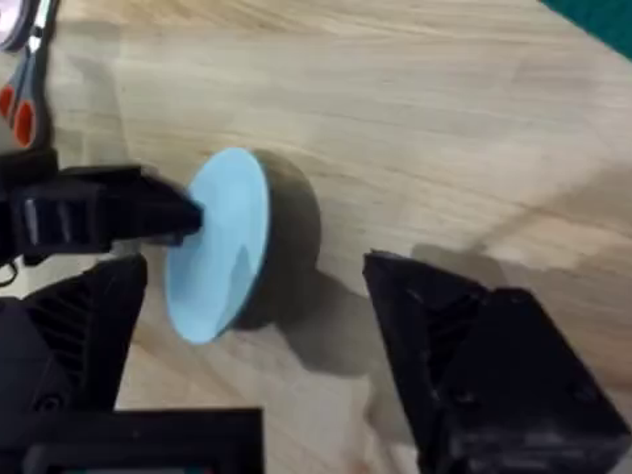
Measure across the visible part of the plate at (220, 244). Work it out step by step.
Physical size: about 11.4 cm
Edge pixels: (187, 342), (249, 151)
Size in pixels = sqrt((249 - 187)^2 + (342 - 151)^2) = 201 px
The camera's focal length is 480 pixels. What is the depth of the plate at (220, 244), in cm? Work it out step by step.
Distance from the camera = focal length * physical size / size in pixels = 480 * 11.4 / 201 = 27.2 cm
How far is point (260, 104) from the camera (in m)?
0.300
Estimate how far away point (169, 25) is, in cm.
34.9
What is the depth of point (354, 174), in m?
0.262
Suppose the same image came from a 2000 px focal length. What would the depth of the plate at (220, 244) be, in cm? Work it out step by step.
Distance from the camera = focal length * physical size / size in pixels = 2000 * 11.4 / 201 = 113.4 cm
